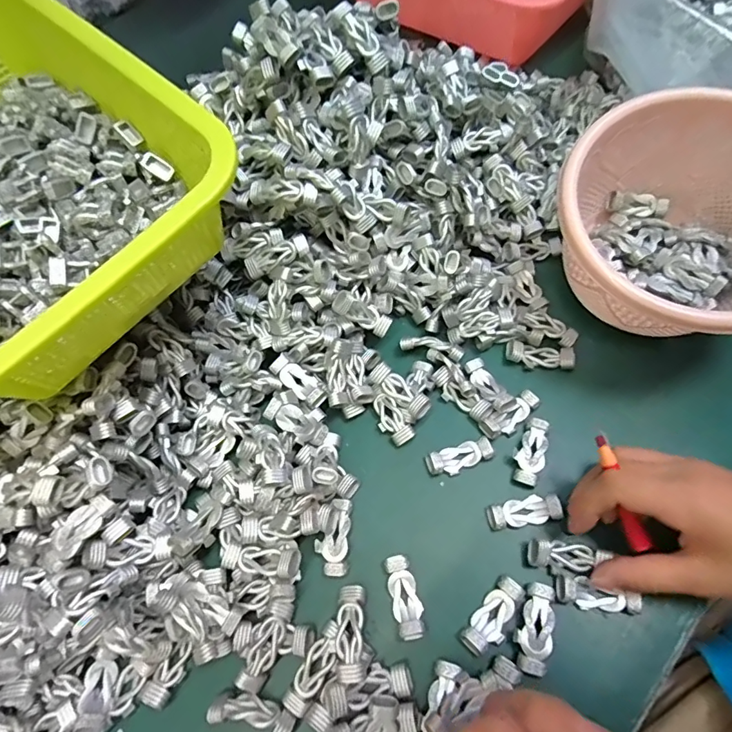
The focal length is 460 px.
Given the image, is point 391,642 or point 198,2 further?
point 198,2

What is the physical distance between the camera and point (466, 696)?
0.232 m

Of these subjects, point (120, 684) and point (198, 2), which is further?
point (198, 2)

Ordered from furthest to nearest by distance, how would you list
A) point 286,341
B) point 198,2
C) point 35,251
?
point 198,2, point 286,341, point 35,251

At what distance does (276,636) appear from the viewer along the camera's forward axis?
256mm

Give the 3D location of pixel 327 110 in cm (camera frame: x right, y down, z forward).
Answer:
(-2.5, -16.8, 30.4)

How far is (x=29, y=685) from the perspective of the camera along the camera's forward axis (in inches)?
9.14

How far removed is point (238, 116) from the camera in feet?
1.066

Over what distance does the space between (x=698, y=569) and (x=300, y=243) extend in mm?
285

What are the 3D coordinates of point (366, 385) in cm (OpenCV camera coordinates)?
(0.0, 1.3, 30.8)

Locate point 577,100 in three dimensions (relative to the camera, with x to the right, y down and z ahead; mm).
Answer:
(182, -228, 398)

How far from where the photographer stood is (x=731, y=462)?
0.285 metres

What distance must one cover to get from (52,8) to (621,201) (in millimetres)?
379

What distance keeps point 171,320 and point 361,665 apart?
0.814ft

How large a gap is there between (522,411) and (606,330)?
0.084 metres

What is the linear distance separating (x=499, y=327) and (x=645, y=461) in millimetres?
120

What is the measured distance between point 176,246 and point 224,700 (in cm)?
24.5

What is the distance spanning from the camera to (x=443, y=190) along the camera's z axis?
0.323 metres

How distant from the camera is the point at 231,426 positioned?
0.298m

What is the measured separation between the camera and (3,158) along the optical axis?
0.893 ft

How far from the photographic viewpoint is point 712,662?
31.0 cm

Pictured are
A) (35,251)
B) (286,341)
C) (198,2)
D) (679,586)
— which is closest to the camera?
(679,586)

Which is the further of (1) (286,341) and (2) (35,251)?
(1) (286,341)
